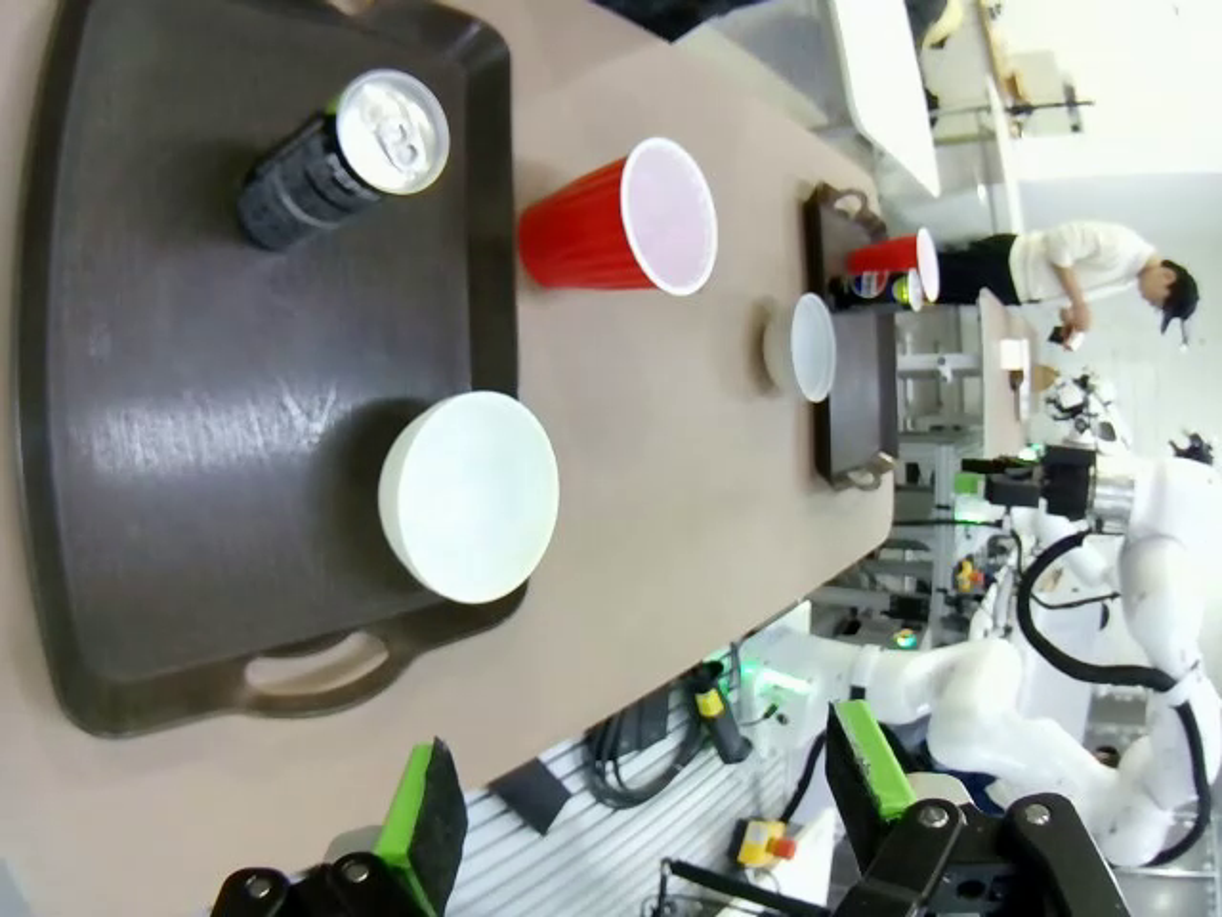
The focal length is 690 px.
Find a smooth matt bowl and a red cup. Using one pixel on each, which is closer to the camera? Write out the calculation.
Smooth matt bowl: at (468, 488), depth ~ 37.0 cm
Red cup: at (909, 253), depth ~ 80.1 cm
Depths: 37.0 < 80.1
Answer: smooth matt bowl
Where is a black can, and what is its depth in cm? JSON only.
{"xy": [379, 142], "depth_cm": 23.8}
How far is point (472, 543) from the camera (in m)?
0.369
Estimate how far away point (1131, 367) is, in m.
3.037
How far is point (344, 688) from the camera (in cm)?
33.3
